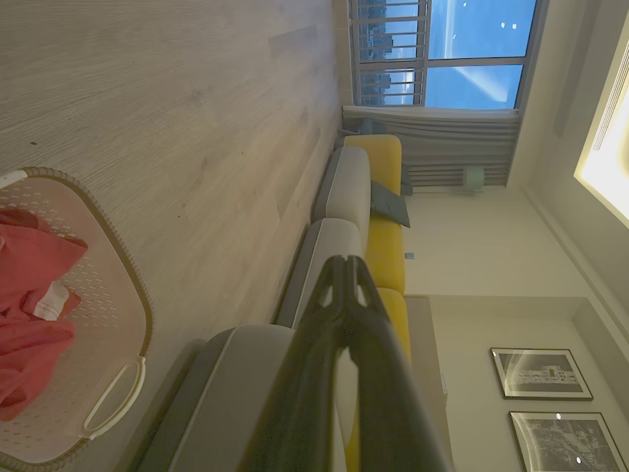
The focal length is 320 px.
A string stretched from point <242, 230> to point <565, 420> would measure 2.51 m.
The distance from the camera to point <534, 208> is 3.50 m.
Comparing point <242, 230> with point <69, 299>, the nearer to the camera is point <69, 299>.
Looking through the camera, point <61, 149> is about 0.54 m away.
